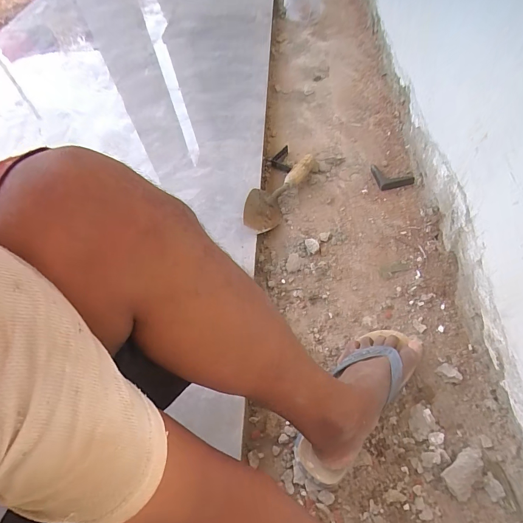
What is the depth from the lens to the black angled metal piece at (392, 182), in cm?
78.6
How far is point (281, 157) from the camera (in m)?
0.85
